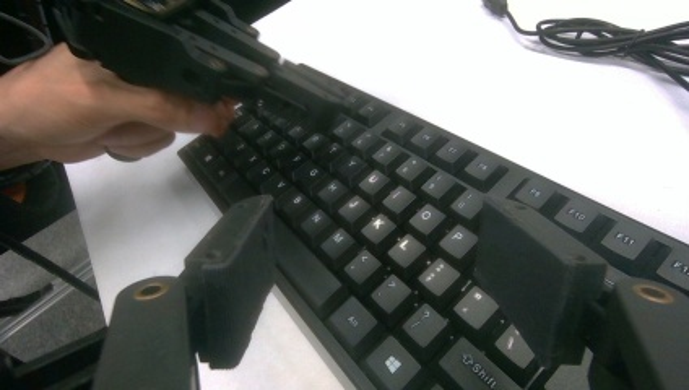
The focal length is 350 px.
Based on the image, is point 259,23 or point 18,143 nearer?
point 18,143

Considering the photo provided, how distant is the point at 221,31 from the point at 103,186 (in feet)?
0.63

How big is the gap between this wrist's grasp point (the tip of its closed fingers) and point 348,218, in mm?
70

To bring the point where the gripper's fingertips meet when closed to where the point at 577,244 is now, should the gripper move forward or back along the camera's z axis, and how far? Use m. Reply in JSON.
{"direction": "back", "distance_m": 0.041}

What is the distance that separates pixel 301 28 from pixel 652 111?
1.065ft

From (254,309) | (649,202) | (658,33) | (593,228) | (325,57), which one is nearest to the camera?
(254,309)

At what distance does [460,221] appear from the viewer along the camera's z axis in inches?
6.53

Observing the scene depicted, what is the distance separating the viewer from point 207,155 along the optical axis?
25.5cm

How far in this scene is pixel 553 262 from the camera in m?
0.07

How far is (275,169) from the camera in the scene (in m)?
0.23

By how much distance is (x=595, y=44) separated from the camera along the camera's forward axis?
23.4cm

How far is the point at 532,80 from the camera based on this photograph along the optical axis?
0.799 feet

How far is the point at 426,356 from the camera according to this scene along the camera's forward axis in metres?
0.13

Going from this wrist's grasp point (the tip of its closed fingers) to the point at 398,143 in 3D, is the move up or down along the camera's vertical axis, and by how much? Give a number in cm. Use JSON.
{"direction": "up", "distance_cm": 3.7}

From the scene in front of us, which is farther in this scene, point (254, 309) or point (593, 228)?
point (593, 228)

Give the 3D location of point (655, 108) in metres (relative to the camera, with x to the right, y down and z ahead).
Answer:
(0.179, -0.050, 0.201)

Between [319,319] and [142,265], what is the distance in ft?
0.46

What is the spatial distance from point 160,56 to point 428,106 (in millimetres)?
172

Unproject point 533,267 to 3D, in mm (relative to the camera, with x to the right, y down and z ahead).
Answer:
(40, 15, 75)

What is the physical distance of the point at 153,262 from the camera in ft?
0.75

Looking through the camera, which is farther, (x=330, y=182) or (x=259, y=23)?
(x=259, y=23)

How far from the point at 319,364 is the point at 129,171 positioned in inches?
9.53

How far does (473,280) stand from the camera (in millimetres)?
147

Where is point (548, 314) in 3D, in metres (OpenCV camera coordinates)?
(0.041, 0.024, 0.070)

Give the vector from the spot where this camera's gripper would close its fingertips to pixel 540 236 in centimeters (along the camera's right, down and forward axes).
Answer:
(3.3, 0.2, -3.7)

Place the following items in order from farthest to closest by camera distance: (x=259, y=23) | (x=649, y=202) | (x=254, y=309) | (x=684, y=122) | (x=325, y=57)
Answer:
(x=259, y=23), (x=325, y=57), (x=684, y=122), (x=649, y=202), (x=254, y=309)

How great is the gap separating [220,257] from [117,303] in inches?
0.75
